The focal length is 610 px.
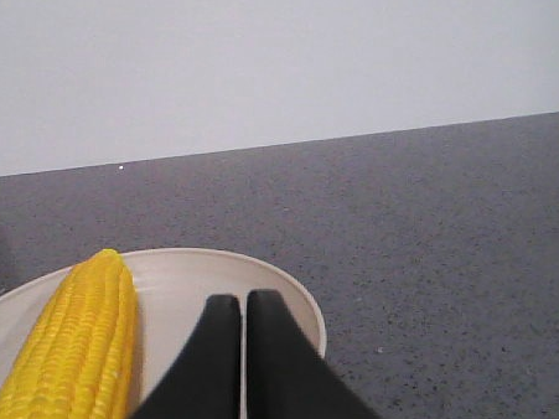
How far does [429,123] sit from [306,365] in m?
0.604

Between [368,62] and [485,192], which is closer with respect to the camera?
[485,192]

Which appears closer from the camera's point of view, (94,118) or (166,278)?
(166,278)

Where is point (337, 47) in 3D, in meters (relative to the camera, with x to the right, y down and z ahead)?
(0.060, -0.166, 0.624)

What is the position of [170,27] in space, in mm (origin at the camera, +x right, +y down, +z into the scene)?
(-110, -183, 603)

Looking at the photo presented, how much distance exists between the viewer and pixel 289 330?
9.9 centimetres

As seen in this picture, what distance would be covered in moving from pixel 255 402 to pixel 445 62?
60.1cm

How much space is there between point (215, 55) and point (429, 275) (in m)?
0.346

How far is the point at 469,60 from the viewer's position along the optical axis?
2.104 feet

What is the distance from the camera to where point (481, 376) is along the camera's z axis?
11.56 inches

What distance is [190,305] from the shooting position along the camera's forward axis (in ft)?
1.151

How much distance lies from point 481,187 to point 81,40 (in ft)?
1.328

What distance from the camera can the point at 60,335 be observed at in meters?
0.268

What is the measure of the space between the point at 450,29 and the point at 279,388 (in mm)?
608

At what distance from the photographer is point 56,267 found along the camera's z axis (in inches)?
17.15

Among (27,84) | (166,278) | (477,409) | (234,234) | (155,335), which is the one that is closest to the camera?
(477,409)

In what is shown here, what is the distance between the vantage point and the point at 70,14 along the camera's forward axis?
0.590 m

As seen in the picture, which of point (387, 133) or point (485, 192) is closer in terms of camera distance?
point (485, 192)

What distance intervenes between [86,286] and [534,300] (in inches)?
9.45

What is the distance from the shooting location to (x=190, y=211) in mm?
507

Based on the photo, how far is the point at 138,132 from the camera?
643 mm

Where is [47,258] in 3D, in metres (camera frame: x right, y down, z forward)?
(-0.173, 0.037, 0.450)

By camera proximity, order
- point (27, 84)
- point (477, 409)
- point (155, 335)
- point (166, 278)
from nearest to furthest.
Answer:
point (477, 409)
point (155, 335)
point (166, 278)
point (27, 84)
